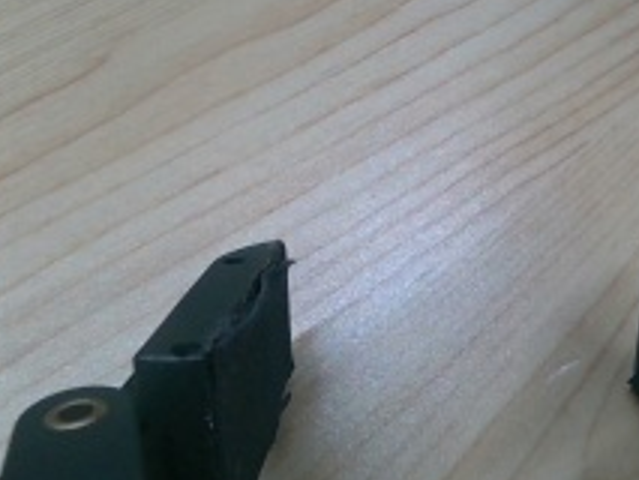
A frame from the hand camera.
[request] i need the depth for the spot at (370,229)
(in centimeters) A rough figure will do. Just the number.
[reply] 12
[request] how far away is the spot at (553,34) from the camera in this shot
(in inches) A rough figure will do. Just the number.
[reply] 6
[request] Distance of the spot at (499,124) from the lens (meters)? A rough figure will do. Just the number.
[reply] 0.13
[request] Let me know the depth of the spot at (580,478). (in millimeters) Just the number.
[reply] 93
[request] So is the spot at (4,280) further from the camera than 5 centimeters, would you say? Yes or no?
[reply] yes
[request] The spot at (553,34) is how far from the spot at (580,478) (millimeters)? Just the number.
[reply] 97
